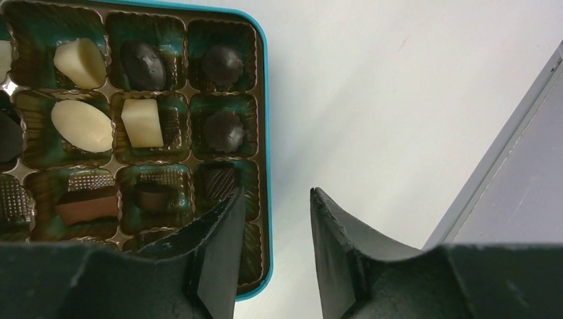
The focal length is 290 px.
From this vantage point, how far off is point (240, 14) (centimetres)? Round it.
17 centimetres
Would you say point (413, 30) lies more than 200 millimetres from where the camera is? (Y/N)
Y
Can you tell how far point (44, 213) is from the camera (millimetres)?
169 millimetres
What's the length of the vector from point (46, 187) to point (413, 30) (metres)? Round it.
0.33 metres
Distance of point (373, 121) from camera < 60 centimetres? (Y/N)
Y
